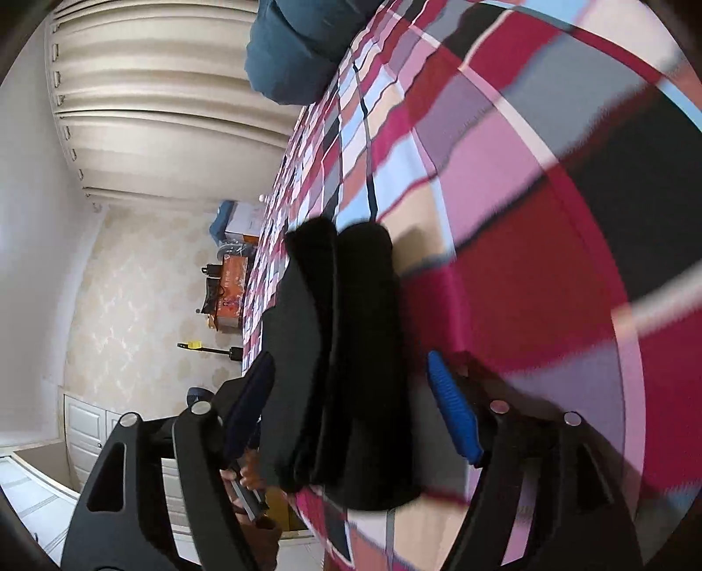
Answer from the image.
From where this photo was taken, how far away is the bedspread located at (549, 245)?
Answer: Approximately 7.4 centimeters.
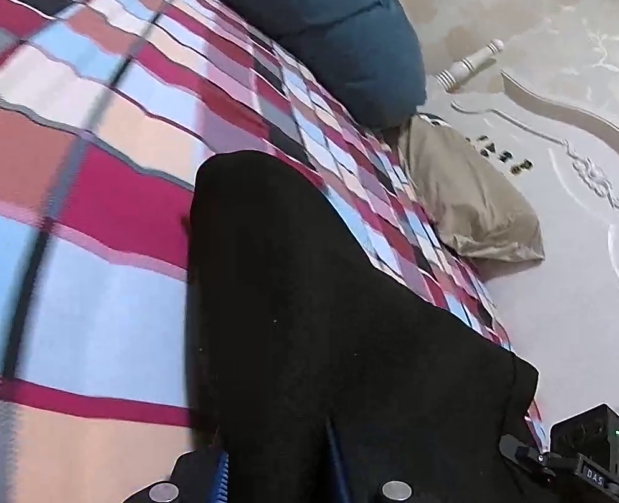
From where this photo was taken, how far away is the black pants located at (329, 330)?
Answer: Approximately 13.1 centimeters.
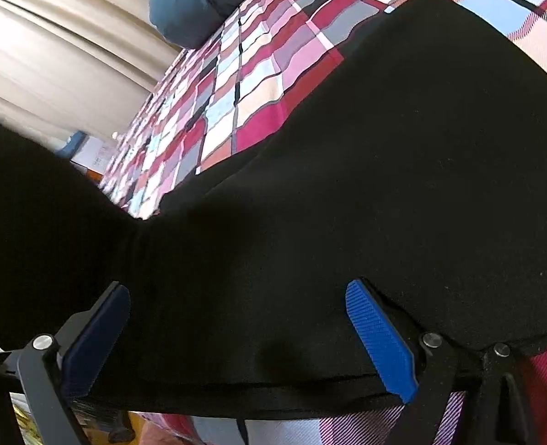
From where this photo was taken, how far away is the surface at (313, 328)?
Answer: Approximately 12.3 centimeters.
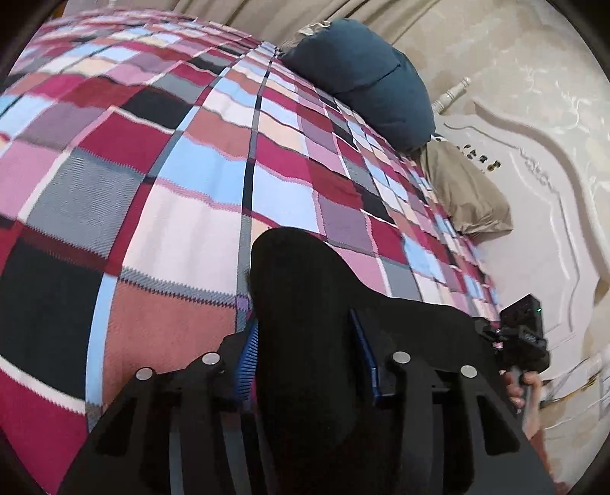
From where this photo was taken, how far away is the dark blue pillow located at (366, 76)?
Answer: Approximately 47.4 centimeters.
